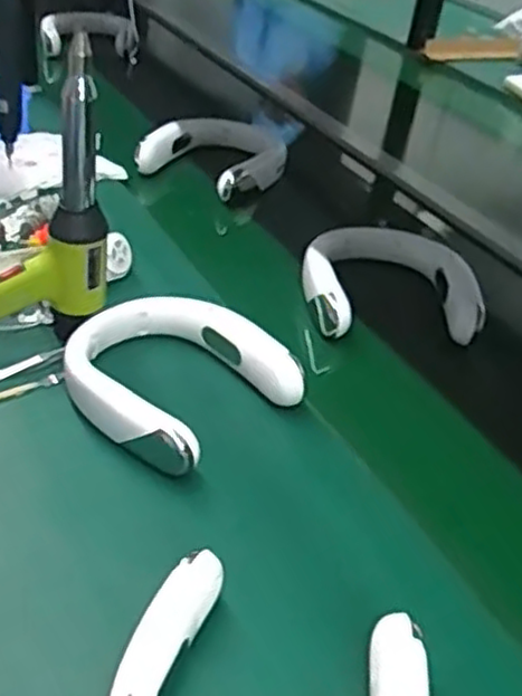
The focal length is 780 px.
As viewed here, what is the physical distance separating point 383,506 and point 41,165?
73.2 cm

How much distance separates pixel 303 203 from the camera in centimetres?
219.2

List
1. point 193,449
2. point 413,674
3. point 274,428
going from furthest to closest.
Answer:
point 274,428 → point 193,449 → point 413,674

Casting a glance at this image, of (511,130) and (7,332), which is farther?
(511,130)

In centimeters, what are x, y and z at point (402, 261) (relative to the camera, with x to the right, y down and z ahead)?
(18.0, -11.1, 105.6)

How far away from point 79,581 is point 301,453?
23.6 cm

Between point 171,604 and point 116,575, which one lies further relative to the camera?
point 116,575

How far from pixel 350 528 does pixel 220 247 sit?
57.1cm

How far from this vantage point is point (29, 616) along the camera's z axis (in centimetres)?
55.4

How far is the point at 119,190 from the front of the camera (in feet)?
3.686

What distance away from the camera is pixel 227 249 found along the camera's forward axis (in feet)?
3.727

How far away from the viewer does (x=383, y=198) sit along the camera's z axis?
7.006ft

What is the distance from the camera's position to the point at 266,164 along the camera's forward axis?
1155 mm

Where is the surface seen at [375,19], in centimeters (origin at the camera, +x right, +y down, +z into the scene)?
(33.5, -100.2, 248.6)

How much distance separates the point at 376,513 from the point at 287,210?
1.589m

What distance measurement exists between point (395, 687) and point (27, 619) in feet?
0.855

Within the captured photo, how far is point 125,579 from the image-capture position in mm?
594

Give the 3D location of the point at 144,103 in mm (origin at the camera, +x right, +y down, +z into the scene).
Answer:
(-328, -674, 2157)

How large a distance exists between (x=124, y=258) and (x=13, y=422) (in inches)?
10.92

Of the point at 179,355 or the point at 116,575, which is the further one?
the point at 179,355

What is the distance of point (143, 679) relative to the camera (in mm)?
468

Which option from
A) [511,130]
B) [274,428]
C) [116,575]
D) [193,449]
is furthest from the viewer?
[511,130]

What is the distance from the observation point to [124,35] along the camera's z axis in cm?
164.3
